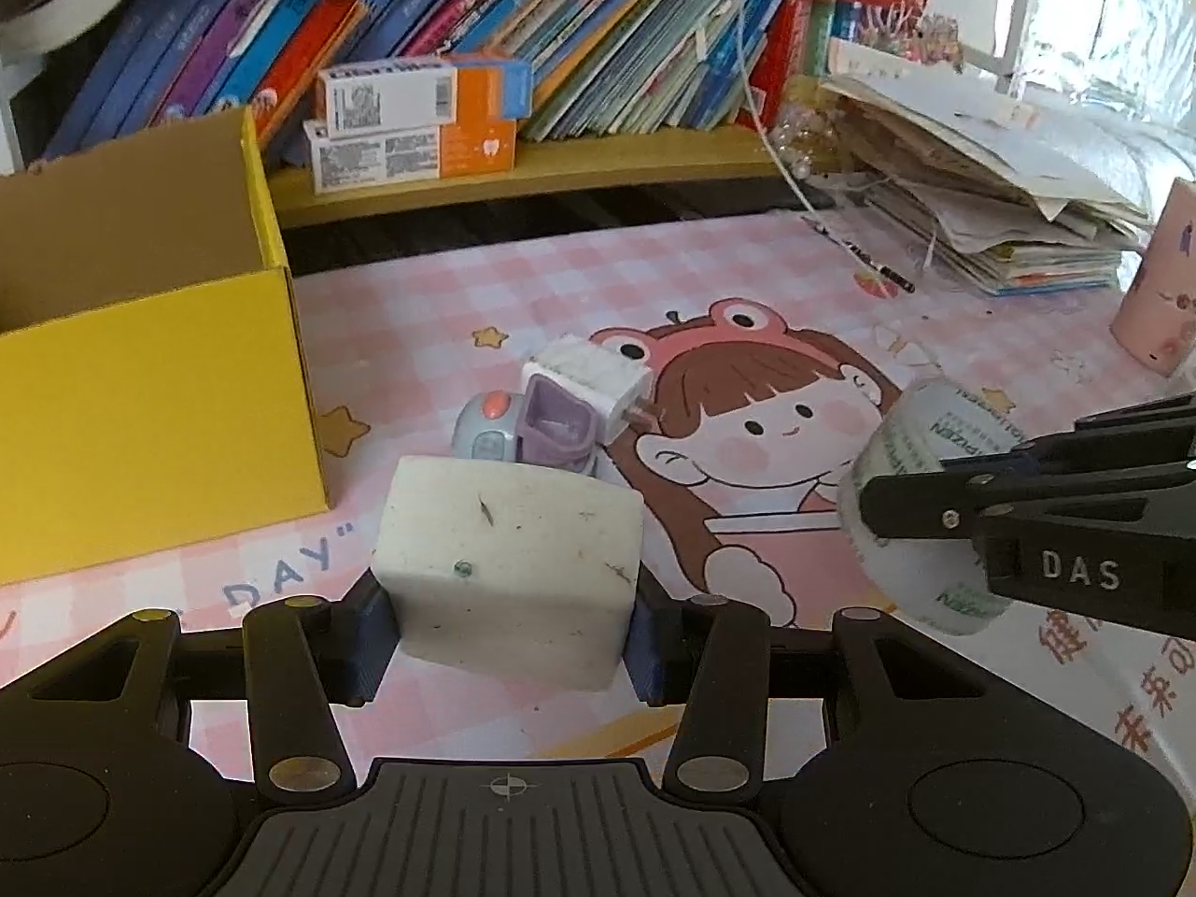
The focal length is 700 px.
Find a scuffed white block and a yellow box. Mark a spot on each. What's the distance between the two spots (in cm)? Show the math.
Scuffed white block: at (507, 567), depth ≈ 12.1 cm
Yellow box: at (55, 369), depth ≈ 19.6 cm
Offset in the image plane ≈ 15.6 cm
Depth offset = 19.6 - 12.1 = 7.5 cm
Distance = √(offset in the image plane² + depth offset²) = √(15.6² + 7.5²) = 17.3 cm
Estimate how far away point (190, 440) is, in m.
0.237
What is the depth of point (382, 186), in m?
0.458
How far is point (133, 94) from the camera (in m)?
0.399
